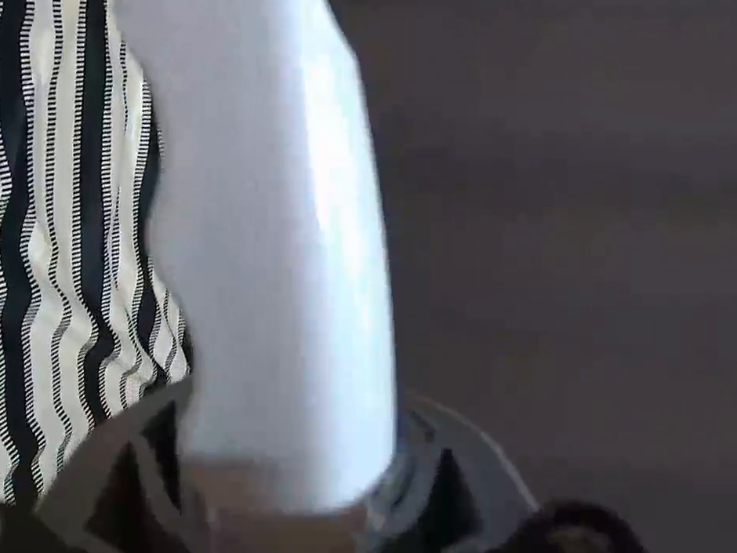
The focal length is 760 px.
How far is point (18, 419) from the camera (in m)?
0.299
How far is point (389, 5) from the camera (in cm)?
106.4
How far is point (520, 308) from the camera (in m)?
1.082
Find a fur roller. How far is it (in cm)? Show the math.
Pixel: (268, 151)
Opposite edges: (188, 327), (391, 297)
Size in pixels = √((391 − 188)² + (327 − 297)²) = 205 px
Physical size ≈ 2.3 cm
Distance = focal length × physical size / size in pixels = 760 × 2.3 / 205 = 8.5 cm
